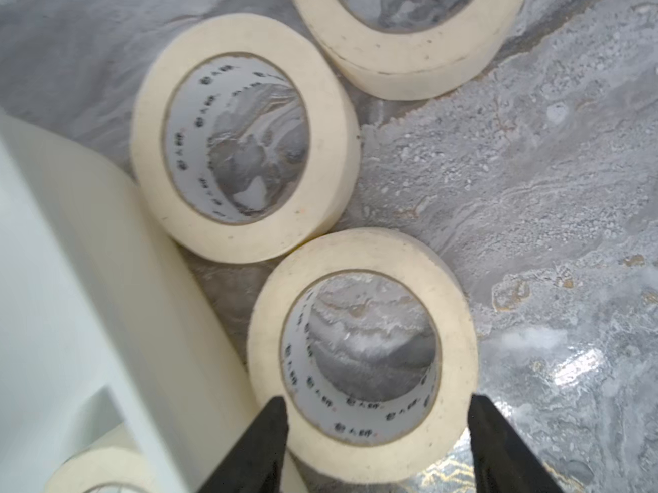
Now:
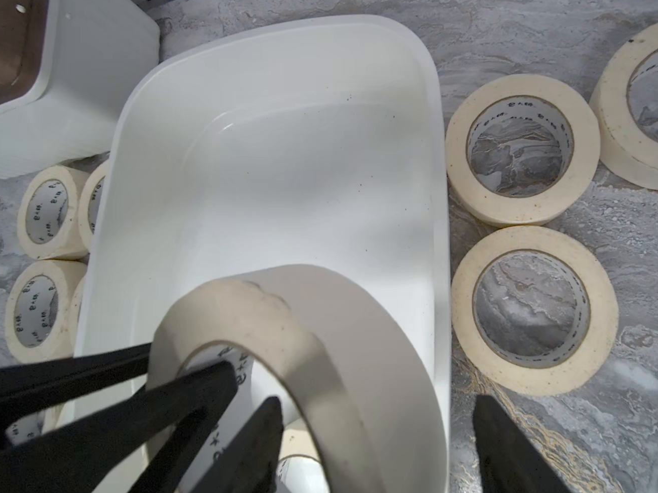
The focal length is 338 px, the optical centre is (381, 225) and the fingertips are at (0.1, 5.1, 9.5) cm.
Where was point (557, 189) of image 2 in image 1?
[311, 172]
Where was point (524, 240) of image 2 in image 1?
[307, 269]
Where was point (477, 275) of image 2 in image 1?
[279, 349]
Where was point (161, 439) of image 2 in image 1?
out of view
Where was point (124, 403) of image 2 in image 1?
out of view
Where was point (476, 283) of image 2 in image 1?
[282, 362]
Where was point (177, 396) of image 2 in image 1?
out of view
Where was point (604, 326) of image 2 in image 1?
[456, 326]
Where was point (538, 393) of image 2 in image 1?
[424, 467]
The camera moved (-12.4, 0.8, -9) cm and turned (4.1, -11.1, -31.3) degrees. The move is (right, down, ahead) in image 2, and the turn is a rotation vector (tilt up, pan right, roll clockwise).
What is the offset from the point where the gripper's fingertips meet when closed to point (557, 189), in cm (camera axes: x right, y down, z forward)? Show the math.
In image 1: (311, 172)
Lens distortion: small
Corrected for the turn = (311, 172) rotated by (-4.1, 11.1, 31.3) degrees = (405, 185)
Parallax in x = 405 − 557 = -152 px
Pixels from centre = 405 − 381 = 24 px
Depth = (focal length × move right − pixels from centre × move ahead) ÷ parallax = (338 × (-12.4) − 24 × (-9)) ÷ (-152) = (-4191.2 − (-216)) ÷ (-152) = -3975.2 ÷ (-152) = 26.2 cm
Right of the camera ≈ 13.7 cm
Down from the camera ≈ -2.6 cm
Offset = (right, down, depth) − fingertips = (13.7, -2.6, 26.2) − (0.1, 5.1, 9.5) = (13.6, -7.7, 16.7) cm
Would closing now pinch that exact spot? no
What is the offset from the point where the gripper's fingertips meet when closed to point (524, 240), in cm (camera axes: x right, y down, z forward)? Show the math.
In image 1: (307, 269)
Lens distortion: small
Corrected for the turn = (307, 269) rotated by (-4.1, 11.1, 31.3) degrees = (352, 264)
Parallax in x = 352 − 524 = -172 px
Pixels from centre = 352 − 381 = -29 px
Depth = (focal length × move right − pixels from centre × move ahead) ÷ parallax = (338 × (-12.4) − (-29) × (-9)) ÷ (-172) = (-4191.2 − 261) ÷ (-172) = -4452.2 ÷ (-172) = 25.9 cm
Right of the camera = (x − centre x) × depth ÷ focal length = (524 − 381) × 25.9 ÷ 338 = 11.0 cm
Down from the camera = (y − centre y) × depth ÷ focal length = (240 − 225) × 25.9 ÷ 338 = 1.1 cm
Offset = (right, down, depth) − fingertips = (11.0, 1.1, 25.9) − (0.1, 5.1, 9.5) = (10.9, -4.0, 16.4) cm
Would closing now pinch that exact spot? no
